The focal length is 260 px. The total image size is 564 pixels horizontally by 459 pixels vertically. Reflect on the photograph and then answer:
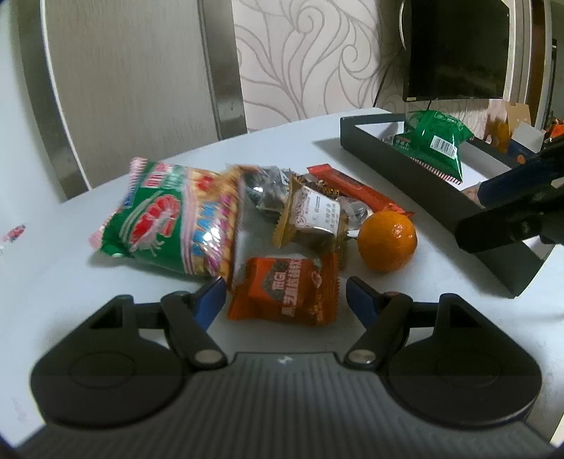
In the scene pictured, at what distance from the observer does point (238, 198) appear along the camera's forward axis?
0.196 metres

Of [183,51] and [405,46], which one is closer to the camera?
[183,51]

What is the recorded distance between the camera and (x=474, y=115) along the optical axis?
38.17 inches

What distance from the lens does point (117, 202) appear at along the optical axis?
11.19 inches

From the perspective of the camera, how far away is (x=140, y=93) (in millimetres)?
358

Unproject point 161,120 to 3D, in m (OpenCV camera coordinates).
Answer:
(-0.218, -0.171, 0.405)

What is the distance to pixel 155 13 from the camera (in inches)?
11.41

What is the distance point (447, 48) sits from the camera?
56.6 cm

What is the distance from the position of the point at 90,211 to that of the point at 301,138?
1.055 ft

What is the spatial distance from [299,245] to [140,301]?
0.131 m

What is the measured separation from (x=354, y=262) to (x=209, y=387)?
0.156 metres

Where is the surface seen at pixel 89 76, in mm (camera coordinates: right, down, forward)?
(-323, -232, 293)

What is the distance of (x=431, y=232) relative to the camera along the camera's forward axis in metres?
0.206

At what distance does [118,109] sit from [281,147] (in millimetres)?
291

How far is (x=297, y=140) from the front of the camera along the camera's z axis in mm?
381

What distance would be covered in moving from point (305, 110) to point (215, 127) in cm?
23.5

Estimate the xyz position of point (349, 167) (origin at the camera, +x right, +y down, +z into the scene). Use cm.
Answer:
(7.7, -6.0, 30.5)

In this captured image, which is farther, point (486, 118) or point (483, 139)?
point (483, 139)

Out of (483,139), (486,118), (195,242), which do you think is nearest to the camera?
(195,242)

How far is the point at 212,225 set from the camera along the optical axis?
165 mm

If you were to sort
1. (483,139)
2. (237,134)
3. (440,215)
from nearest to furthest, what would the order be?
(440,215), (237,134), (483,139)

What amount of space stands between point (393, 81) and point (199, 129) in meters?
0.571
